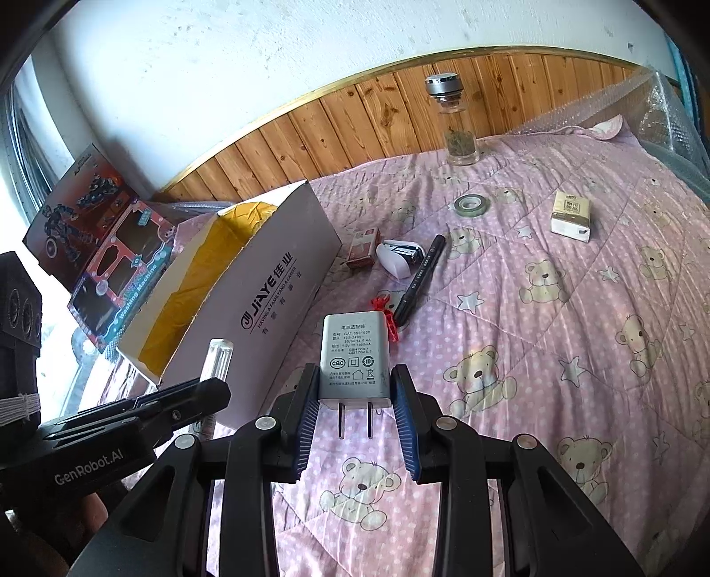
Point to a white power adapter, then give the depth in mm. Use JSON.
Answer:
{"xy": [354, 360], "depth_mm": 116}

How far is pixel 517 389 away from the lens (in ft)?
0.61

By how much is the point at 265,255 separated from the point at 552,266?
0.32 meters

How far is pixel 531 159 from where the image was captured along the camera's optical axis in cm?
39.1

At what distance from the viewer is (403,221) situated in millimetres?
392

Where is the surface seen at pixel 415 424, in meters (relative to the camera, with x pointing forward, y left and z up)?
(0.079, -0.019, -0.040)

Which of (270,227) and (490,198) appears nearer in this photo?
(270,227)

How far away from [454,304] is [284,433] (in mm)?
234

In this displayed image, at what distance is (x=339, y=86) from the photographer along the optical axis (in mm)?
486

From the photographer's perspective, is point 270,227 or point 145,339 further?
point 145,339

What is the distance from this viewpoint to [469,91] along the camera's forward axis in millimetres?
440

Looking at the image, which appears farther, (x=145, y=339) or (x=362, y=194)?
(x=362, y=194)

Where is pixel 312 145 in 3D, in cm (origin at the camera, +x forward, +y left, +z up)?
(61.5, 11.0, 39.8)

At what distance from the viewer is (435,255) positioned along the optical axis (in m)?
0.32

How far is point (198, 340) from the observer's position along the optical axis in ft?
0.69

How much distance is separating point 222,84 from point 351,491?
852mm

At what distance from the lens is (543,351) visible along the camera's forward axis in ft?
0.64

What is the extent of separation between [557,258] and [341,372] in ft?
0.93
